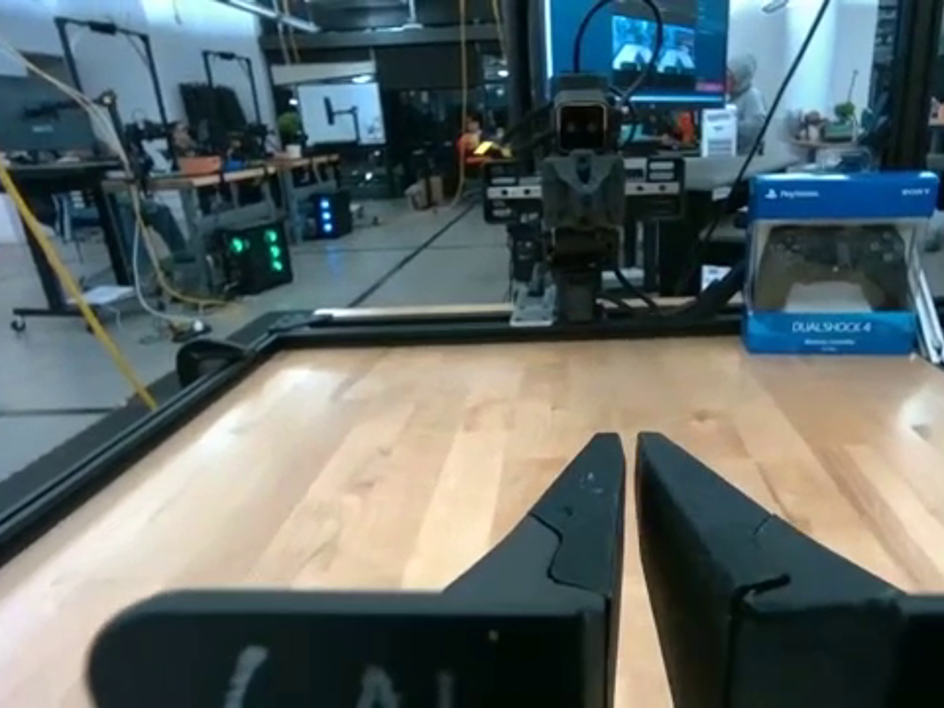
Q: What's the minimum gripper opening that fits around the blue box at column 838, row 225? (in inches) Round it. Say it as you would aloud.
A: seven inches
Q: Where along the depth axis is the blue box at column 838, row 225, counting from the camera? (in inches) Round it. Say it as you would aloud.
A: twenty-five inches
